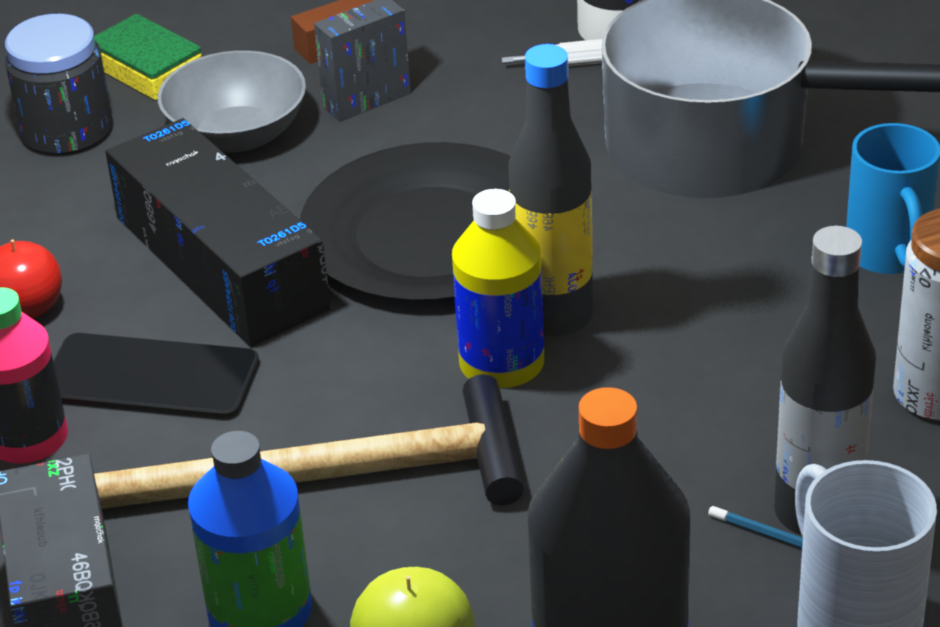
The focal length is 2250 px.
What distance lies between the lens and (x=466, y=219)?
5.930 ft

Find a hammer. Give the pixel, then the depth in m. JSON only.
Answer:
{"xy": [357, 457], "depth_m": 1.570}

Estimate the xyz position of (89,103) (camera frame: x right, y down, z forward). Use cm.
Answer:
(-32.0, -17.7, 188.8)

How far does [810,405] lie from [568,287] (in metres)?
0.277

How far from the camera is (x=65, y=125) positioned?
1.887 m

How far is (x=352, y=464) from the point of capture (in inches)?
61.84

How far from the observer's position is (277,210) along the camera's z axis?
1719 mm

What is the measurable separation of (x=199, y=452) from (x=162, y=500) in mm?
57

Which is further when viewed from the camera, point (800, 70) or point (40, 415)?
point (800, 70)

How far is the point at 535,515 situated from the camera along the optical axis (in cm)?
120.7

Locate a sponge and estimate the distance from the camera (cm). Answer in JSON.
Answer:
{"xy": [143, 53], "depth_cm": 197.5}

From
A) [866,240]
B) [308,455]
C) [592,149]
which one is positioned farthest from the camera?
[592,149]

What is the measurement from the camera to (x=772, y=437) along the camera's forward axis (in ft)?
5.242

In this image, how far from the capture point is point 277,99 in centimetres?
193.7

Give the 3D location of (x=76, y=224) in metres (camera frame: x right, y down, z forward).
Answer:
(-0.321, -0.073, 1.833)

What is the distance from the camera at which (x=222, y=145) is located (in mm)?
1866

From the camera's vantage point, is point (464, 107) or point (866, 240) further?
point (464, 107)

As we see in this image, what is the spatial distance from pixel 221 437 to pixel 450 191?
0.485m

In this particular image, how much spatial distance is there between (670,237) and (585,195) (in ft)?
0.568
